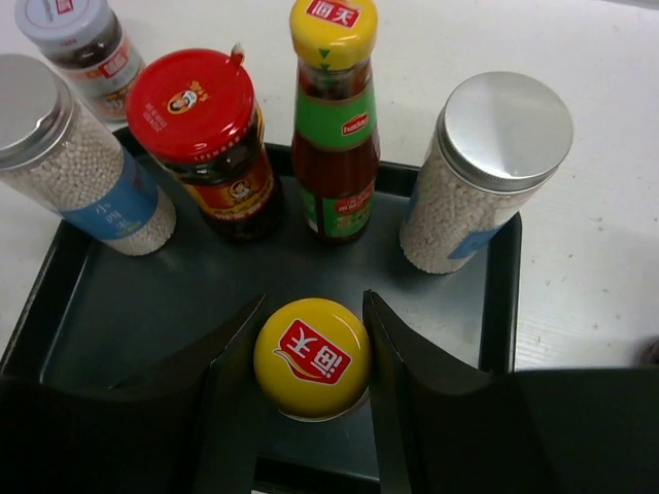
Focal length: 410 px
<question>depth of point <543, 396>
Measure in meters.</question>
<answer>0.032 meters</answer>
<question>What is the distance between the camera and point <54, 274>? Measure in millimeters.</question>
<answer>298 millimeters</answer>
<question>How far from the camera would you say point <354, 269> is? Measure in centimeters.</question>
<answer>31.3 centimeters</answer>
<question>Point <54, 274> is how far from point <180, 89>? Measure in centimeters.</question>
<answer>18.9 centimeters</answer>
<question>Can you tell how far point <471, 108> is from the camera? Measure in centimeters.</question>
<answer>18.1 centimeters</answer>
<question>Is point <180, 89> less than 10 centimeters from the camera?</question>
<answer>no</answer>
